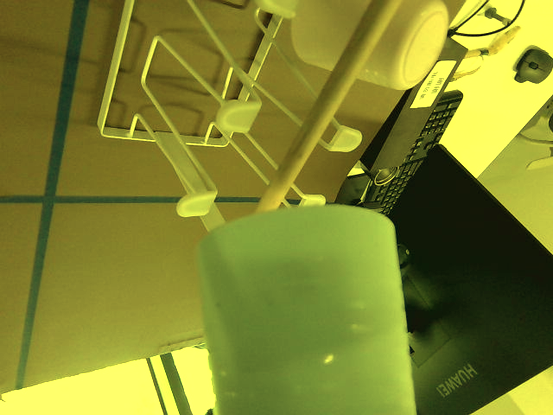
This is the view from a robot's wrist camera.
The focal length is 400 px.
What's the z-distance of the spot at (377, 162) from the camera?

The depth is 28 inches.

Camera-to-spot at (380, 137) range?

The spot at (380, 137) sits about 26 inches away.

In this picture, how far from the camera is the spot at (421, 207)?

About 26 inches.

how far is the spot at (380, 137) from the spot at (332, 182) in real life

They're about 5 inches apart.

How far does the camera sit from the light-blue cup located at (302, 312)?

4 inches, roughly.

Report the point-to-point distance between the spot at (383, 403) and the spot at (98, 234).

That's roughly 16 inches.

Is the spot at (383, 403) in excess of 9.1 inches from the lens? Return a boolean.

false

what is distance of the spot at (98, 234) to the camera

18 inches or so.

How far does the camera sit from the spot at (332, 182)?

Roughly 24 inches from the viewpoint.

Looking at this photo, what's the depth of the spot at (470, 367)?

That's 24 inches.

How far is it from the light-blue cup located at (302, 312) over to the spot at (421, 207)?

About 23 inches apart.

